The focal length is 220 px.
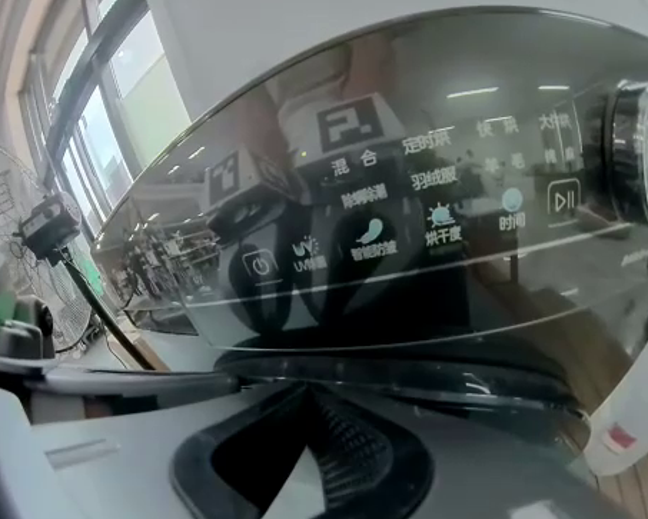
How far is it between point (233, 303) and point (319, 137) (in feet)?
0.336

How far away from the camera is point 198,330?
157 millimetres

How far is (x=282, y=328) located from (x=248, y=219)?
66mm

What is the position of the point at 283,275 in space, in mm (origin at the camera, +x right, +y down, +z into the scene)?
(-19, 7, 102)

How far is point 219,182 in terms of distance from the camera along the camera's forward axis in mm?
90

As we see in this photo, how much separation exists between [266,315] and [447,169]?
0.367 feet

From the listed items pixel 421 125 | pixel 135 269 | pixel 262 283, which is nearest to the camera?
pixel 421 125

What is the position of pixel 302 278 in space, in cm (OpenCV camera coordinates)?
(-1.0, 0.9, 10.0)

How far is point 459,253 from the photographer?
78mm

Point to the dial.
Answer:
(642, 162)

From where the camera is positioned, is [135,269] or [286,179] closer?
[286,179]

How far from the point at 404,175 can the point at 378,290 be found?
0.159 feet

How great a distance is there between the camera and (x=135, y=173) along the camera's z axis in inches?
51.60

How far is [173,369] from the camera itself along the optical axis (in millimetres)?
261

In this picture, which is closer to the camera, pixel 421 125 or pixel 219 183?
pixel 421 125

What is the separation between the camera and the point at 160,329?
191mm

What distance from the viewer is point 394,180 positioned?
0.239 feet

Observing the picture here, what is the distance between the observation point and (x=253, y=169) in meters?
0.084
